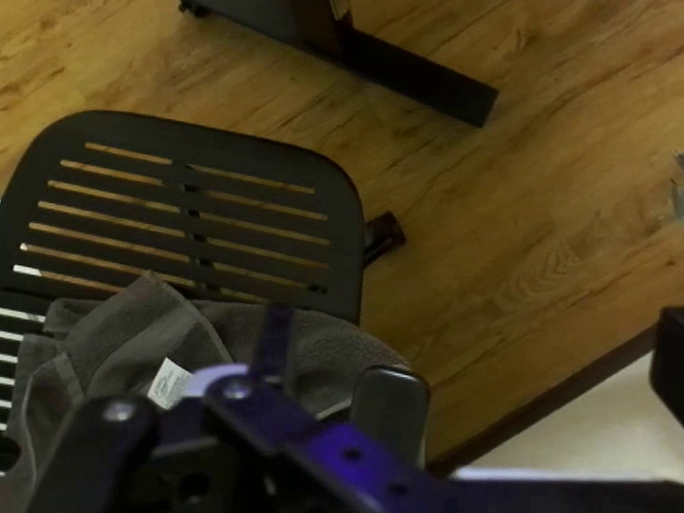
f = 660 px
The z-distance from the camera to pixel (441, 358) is 1.210 m.
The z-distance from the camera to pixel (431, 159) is 1.232 m.
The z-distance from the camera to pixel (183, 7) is 1.292 m.
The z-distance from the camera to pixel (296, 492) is 0.094 m.
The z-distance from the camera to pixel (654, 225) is 1.170 m.
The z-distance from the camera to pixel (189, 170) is 0.741 m.
